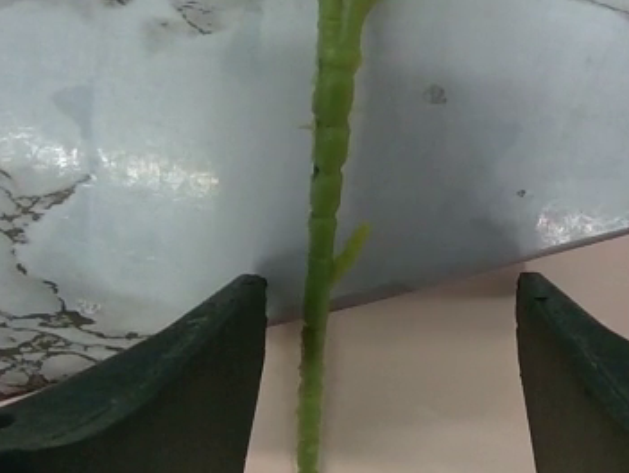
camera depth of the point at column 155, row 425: 9.0 cm.
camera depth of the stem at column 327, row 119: 13.1 cm.
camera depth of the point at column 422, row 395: 16.8 cm.
